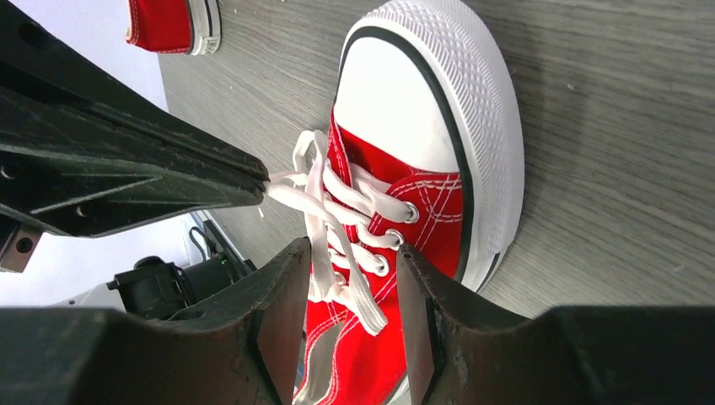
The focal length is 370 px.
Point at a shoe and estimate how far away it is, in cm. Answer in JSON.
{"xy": [411, 179], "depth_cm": 13.1}
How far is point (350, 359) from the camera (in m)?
0.186
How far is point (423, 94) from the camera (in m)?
0.116
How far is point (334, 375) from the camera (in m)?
0.198
